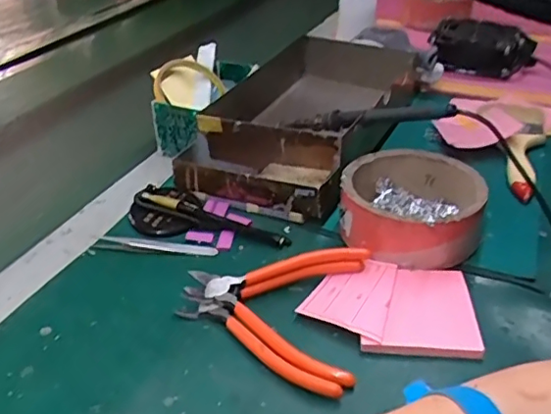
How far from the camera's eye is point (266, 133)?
55.6 cm

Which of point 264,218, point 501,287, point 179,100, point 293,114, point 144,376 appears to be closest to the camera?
point 144,376

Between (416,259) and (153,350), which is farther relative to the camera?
(416,259)

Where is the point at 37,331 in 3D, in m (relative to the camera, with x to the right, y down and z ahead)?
(-0.179, 0.093, 0.434)

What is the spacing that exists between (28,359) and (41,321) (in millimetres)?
36

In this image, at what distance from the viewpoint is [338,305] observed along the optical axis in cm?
43.8

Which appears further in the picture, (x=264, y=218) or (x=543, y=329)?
(x=264, y=218)

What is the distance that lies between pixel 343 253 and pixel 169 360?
161 mm

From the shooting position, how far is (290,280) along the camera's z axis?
464 millimetres

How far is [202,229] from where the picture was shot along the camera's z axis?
1.740 ft

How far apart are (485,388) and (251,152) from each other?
0.33 meters

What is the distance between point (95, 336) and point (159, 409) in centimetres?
8.4

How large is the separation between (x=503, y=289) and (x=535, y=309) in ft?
0.09

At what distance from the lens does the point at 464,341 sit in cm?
41.0

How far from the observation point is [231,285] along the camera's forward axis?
0.45m

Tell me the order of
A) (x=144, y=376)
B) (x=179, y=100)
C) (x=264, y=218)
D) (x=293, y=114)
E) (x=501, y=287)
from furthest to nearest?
(x=293, y=114), (x=179, y=100), (x=264, y=218), (x=501, y=287), (x=144, y=376)

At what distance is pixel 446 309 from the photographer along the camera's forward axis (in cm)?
43.4

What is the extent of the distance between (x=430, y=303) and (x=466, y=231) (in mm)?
71

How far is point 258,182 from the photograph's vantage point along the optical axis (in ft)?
1.77

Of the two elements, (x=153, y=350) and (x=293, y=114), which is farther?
(x=293, y=114)

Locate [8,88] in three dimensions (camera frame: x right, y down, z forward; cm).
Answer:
(-40.6, -17.9, 87.7)

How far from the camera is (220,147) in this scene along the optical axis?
1.925ft

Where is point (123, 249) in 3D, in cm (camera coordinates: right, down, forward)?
(-13.5, 3.8, 51.2)
